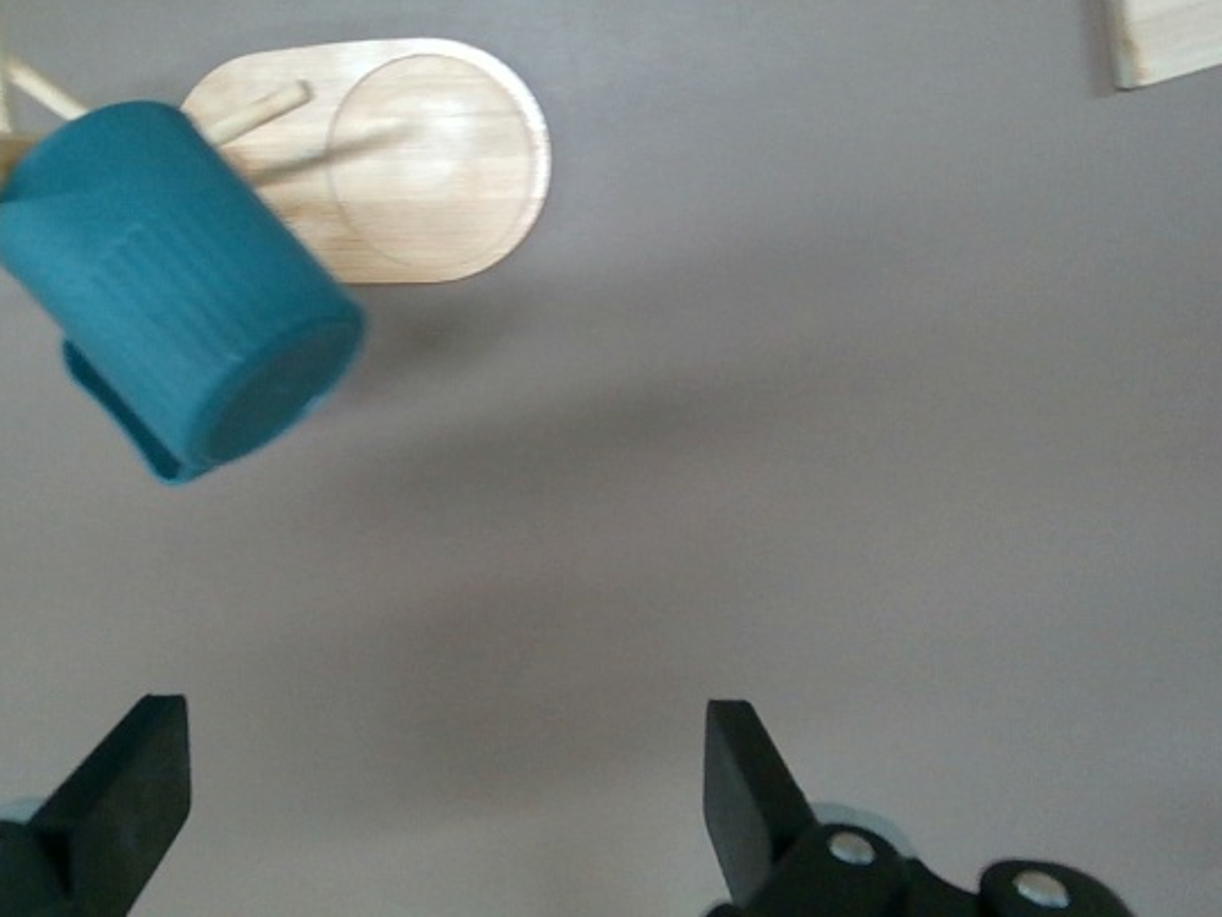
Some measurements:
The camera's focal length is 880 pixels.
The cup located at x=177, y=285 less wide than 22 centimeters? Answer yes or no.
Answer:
Yes.
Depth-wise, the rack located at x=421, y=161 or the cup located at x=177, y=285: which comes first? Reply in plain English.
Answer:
The cup is closer.
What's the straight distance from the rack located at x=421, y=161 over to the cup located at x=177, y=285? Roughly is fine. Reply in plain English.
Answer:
approx 27 centimeters
